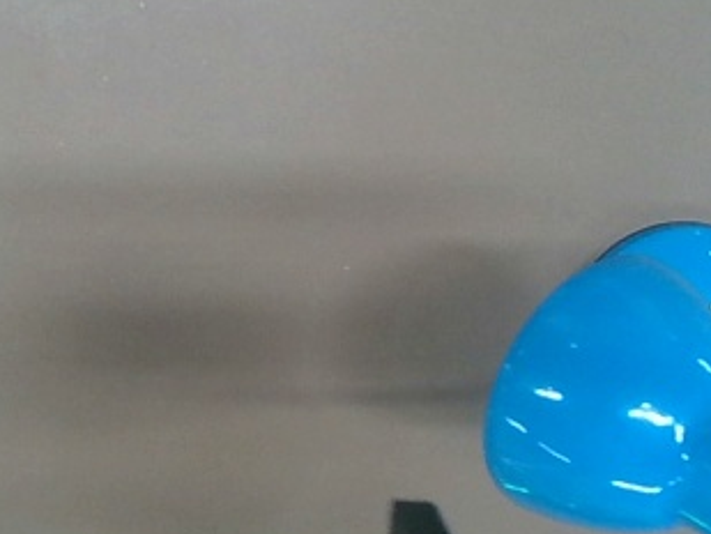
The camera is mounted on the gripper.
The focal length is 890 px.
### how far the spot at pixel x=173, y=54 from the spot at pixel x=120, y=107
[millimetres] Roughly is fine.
About 44 millimetres.

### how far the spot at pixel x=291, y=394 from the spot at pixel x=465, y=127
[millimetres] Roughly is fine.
About 199 millimetres.

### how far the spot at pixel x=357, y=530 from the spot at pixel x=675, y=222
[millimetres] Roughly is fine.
About 283 millimetres.

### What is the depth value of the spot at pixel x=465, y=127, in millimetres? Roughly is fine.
About 551 millimetres.

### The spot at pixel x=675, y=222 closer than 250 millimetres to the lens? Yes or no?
No.

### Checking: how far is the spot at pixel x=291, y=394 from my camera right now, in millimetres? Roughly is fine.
About 575 millimetres.

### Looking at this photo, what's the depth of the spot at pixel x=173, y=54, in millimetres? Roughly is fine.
About 505 millimetres.

